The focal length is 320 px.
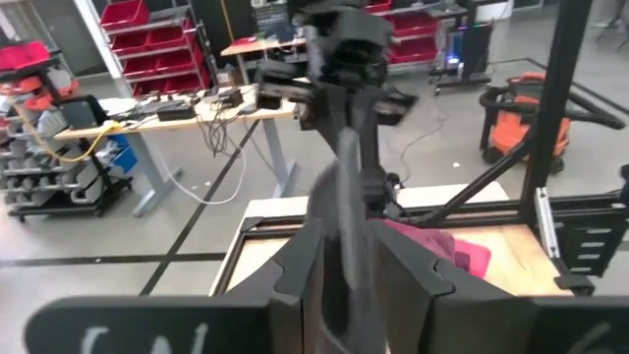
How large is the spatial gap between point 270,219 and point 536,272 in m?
0.663

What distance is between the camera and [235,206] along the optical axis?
8.752 feet

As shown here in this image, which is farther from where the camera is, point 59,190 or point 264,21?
point 264,21

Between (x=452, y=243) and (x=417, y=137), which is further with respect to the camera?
(x=417, y=137)

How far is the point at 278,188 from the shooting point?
2.732 meters

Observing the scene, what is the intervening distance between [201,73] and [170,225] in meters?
3.165

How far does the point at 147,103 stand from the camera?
8.292ft

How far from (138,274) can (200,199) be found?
33.78 inches

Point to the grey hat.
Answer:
(344,226)

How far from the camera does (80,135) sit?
7.637 ft

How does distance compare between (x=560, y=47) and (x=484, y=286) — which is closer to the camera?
(x=484, y=286)

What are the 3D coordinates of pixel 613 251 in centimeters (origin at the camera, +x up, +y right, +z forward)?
(-17.6, 73.3, 77.7)

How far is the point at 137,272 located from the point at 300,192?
52.47 inches

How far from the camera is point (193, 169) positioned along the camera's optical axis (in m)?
3.334

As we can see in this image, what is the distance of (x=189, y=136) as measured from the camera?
13.517 feet

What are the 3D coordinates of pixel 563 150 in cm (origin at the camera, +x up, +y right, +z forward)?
(23.5, 200.9, 256.3)

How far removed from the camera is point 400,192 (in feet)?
3.198

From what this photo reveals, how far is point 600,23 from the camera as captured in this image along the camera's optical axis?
459.5 centimetres
